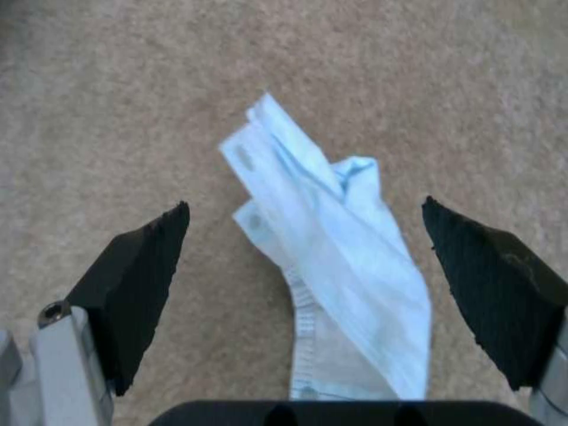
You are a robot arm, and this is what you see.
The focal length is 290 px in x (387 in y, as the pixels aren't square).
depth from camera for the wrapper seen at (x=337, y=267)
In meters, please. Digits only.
0.119

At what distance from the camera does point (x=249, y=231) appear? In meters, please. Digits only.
0.140

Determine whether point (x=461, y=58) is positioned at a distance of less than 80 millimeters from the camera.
No

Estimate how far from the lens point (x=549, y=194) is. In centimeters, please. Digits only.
16.5

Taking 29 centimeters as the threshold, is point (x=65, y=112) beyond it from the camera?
No

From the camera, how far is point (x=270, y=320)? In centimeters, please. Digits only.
13.8

